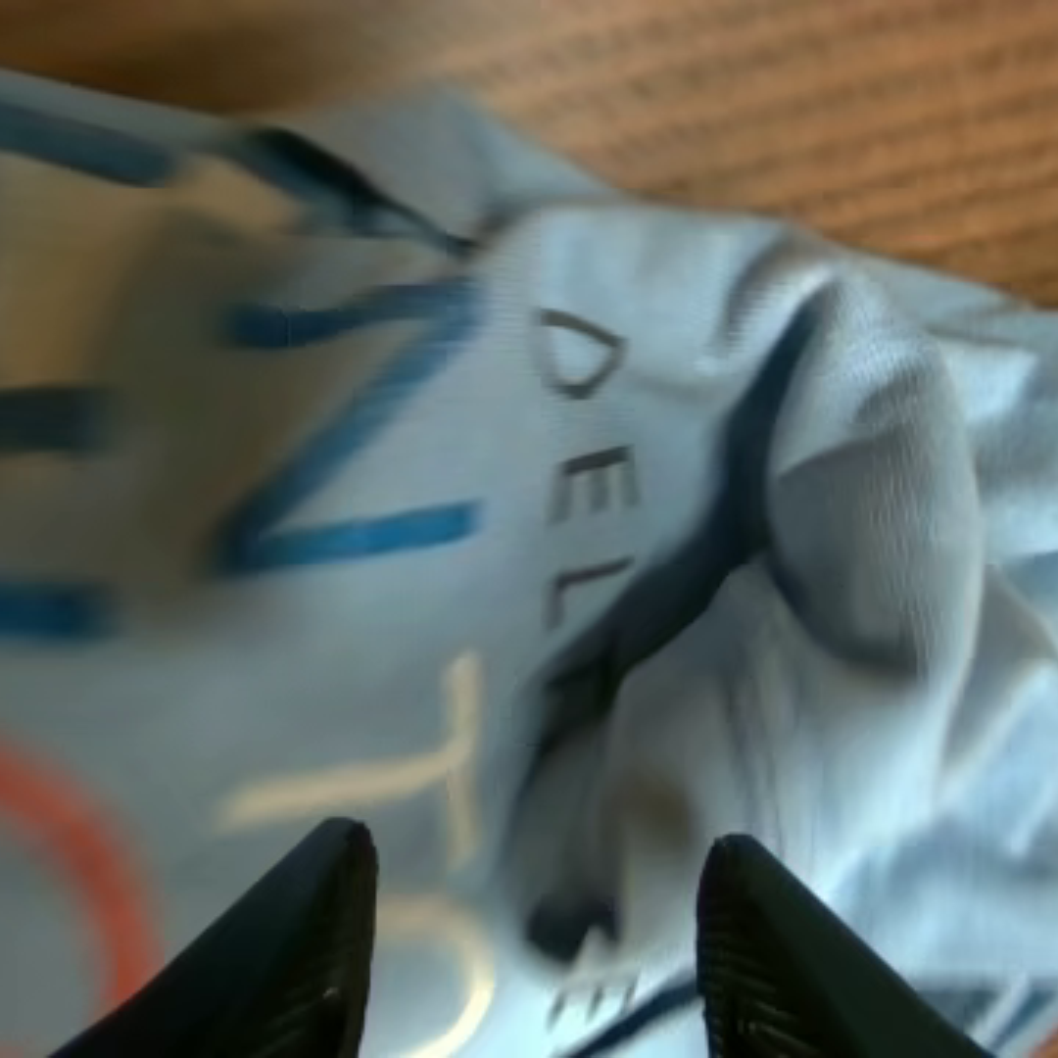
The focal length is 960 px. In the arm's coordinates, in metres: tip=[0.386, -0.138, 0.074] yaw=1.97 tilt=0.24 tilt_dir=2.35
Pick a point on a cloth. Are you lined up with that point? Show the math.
Cloth: at (551, 615)
Going straight down, the gripper lands at: (474, 678)
Gap right in the image ≈ 0.012 m
Gap up in the image ≈ 0.006 m
Image right, in the arm's axes = (cos(yaw), sin(yaw)) = (cos(1.97), sin(1.97)) = (-0.389, 0.921)
Image up, in the arm's axes = (-sin(yaw), cos(yaw)) = (-0.921, -0.389)
Move = gap right × image right + gap up × image up = 0.012 × (-0.389, 0.921) + 0.006 × (-0.921, -0.389) = (-0.010, 0.009) m
Goal = tip + move = (0.386, -0.138) + (-0.010, 0.009) = (0.376, -0.129) m
Length of the move = √((-0.010)² + 0.009²) = 0.013 m
Lined up (within 0.02 m)? 0.013 < 0.02, so yes
